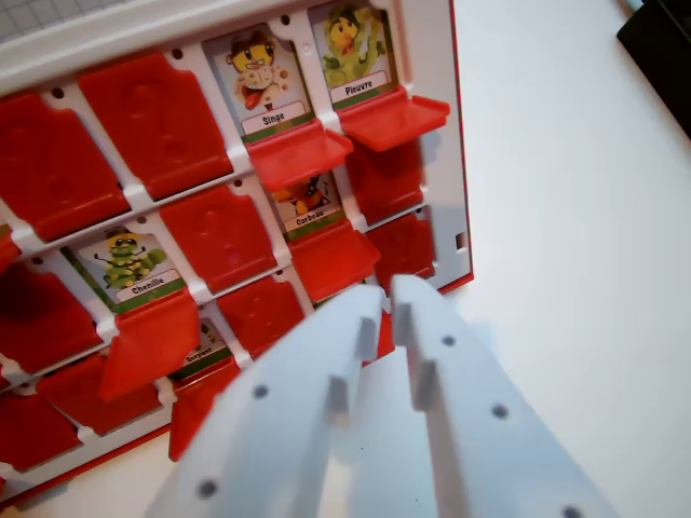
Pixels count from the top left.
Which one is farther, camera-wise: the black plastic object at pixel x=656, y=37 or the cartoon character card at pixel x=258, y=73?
The black plastic object.
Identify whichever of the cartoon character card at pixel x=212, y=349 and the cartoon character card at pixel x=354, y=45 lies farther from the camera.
The cartoon character card at pixel x=212, y=349.
